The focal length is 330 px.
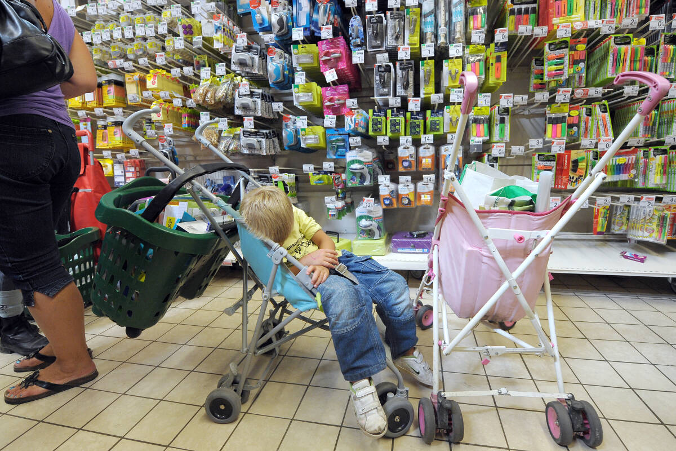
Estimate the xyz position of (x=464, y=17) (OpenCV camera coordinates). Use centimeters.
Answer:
(83, -136, 215)

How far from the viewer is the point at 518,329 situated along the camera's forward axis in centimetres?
195

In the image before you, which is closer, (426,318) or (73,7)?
(426,318)

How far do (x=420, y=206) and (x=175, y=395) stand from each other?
7.73 ft

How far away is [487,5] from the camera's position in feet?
7.66

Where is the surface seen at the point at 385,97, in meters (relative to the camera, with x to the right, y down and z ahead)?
(0.33, -0.90, 2.32)

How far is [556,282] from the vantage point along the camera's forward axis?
8.59ft

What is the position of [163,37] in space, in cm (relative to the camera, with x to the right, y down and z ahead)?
(-157, -169, 295)

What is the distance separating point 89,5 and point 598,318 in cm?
463

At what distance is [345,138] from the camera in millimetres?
2455

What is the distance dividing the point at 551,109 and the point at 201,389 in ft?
8.99

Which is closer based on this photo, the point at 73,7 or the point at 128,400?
the point at 128,400

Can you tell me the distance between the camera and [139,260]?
3.91ft

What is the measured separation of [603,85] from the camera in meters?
2.24

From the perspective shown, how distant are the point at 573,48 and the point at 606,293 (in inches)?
68.2

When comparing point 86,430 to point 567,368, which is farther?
point 567,368

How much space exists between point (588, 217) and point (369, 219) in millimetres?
1959

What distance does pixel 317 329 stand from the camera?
2.04 metres

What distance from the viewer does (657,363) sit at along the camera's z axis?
1.58m

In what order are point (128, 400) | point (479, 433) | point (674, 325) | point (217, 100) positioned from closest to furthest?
point (479, 433) → point (128, 400) → point (674, 325) → point (217, 100)

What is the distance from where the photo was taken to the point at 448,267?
4.36ft

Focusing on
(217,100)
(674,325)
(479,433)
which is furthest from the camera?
(217,100)

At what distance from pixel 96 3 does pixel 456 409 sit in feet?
13.6
